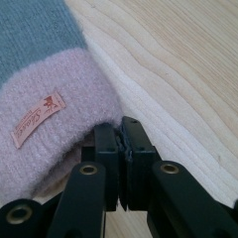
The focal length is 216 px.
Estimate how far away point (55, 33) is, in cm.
16.7
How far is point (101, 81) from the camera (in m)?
0.130
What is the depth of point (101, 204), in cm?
5.6
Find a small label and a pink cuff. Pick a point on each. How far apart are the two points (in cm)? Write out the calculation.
Small label: at (38, 119), depth ≈ 11.0 cm
Pink cuff: at (41, 134), depth ≈ 10.5 cm
Gap in the image plane ≈ 0.8 cm
Depth gap = 11.0 − 10.5 = 0.5 cm
Distance = √(gap in the image plane² + depth gap²) = √(0.8² + 0.5²) = 0.9 cm
